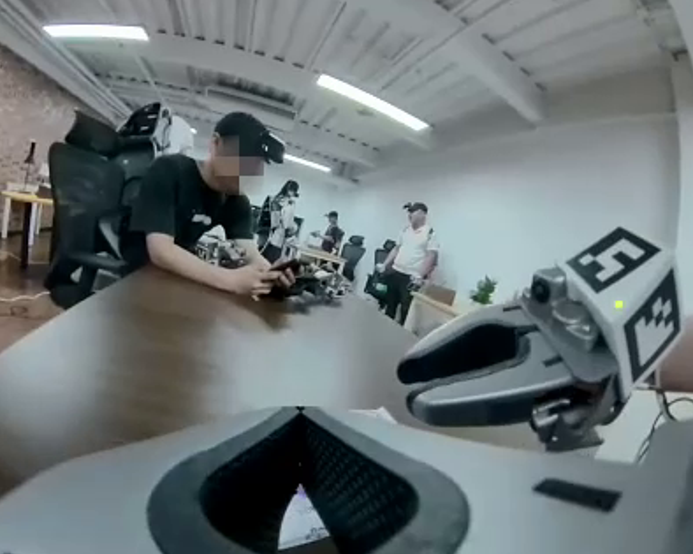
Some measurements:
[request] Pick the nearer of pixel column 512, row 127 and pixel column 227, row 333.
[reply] pixel column 227, row 333
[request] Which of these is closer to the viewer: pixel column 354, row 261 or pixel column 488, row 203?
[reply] pixel column 488, row 203
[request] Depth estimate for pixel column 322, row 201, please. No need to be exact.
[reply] 5.3 metres
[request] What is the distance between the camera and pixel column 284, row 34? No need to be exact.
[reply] 2.2 metres
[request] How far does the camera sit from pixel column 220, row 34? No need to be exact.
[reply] 2.2 metres
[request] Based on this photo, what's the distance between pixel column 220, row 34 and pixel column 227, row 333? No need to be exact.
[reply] 3.6 metres
